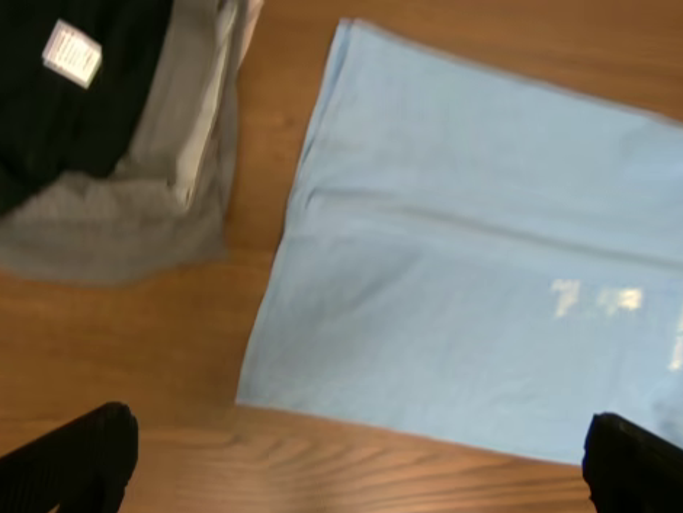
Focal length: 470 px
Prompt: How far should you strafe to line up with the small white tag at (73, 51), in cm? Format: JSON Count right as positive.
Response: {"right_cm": -18.8}

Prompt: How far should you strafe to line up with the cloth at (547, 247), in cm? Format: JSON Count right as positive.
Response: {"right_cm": 16.8}

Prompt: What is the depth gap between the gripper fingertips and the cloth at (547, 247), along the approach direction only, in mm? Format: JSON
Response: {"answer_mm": 323}

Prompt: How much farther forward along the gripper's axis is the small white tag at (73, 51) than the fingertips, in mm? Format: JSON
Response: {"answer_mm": 262}

